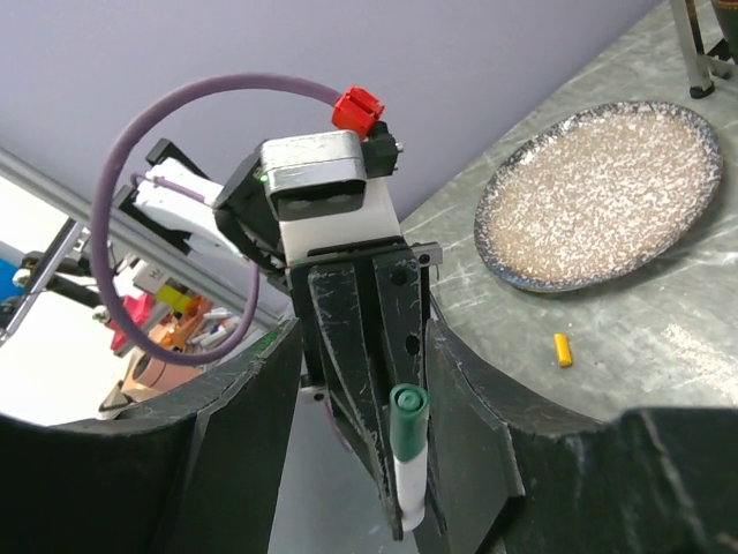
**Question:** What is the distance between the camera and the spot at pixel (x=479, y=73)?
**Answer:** 26.7 in

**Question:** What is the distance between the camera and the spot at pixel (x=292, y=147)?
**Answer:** 7.2 in

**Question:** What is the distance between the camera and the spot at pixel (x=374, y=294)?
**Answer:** 8.5 in

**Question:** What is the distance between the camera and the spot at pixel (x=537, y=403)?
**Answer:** 3.2 in

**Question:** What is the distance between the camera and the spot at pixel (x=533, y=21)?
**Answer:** 25.6 in

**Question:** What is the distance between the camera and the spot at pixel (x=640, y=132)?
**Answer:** 20.7 in

